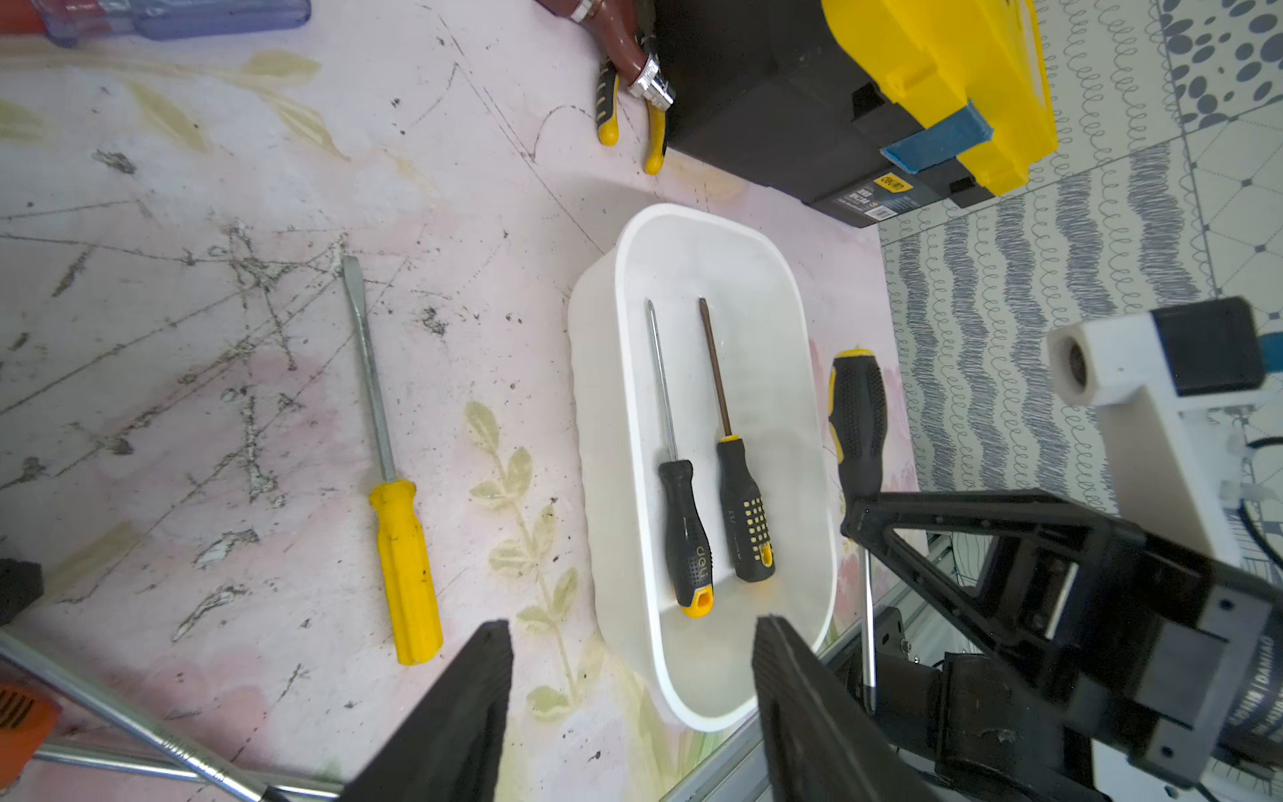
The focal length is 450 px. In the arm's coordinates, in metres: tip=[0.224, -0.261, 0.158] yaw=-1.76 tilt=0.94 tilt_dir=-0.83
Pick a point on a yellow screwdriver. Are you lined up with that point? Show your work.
Yellow screwdriver: at (403, 554)
Where the gripper would land if lowered vertically: (430, 571)
Offset right in the picture ≈ -0.016 m
Offset up in the picture ≈ 0.009 m
Picture right, in the arm's axes = (cos(yaw), sin(yaw)) = (cos(-1.76), sin(-1.76)) = (-0.188, -0.982)
Picture up, in the arm's axes = (-sin(yaw), cos(yaw)) = (0.982, -0.188)
Move = offset right · picture right + offset up · picture up = -0.016 · (-0.188, -0.982) + 0.009 · (0.982, -0.188) = (0.012, 0.014) m
Goal = tip + move = (0.224, -0.261) + (0.012, 0.014) = (0.236, -0.247) m
Distance to move = √(0.012² + 0.014²) = 0.018 m
Lined up (within 0.02 m)? 0.018 < 0.02, so yes
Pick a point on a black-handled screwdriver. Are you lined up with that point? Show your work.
Black-handled screwdriver: at (683, 528)
Where the gripper would land if lowered vertically: (430, 571)
Offset right in the picture ≈ 0.140 m
Offset up in the picture ≈ 0.014 m
Picture right, in the arm's axes = (cos(yaw), sin(yaw)) = (cos(-1.76), sin(-1.76)) = (-0.188, -0.982)
Picture up, in the arm's axes = (-sin(yaw), cos(yaw)) = (0.982, -0.188)
Move = offset right · picture right + offset up · picture up = 0.140 · (-0.188, -0.982) + 0.014 · (0.982, -0.188) = (-0.013, -0.140) m
Goal = tip + move = (0.224, -0.261) + (-0.013, -0.140) = (0.211, -0.401) m
Distance to move = √((-0.013)² + (-0.140)²) = 0.141 m
Lined up (within 0.02 m)? 0.141 ≥ 0.02, so no
